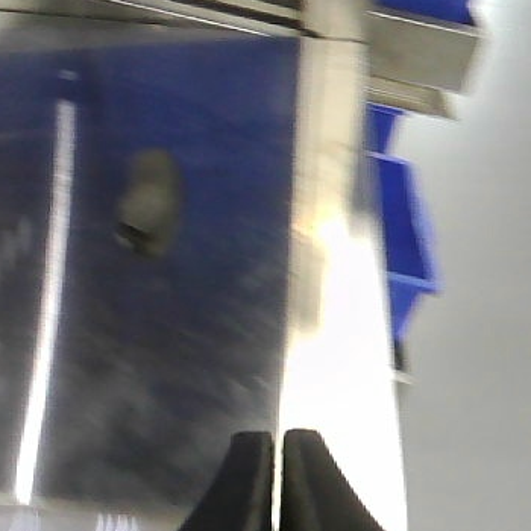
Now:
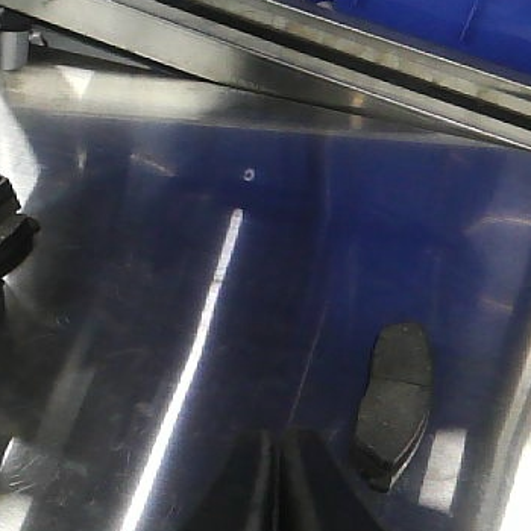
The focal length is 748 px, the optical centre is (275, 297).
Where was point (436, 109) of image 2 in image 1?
[174, 9]
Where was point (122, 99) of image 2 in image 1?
out of view
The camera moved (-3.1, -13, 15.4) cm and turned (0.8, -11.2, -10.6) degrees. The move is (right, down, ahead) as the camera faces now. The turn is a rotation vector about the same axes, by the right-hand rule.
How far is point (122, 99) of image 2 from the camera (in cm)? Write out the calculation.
In image 1: out of view, so can't triangulate
Depth by eye ≈ 63.5 cm
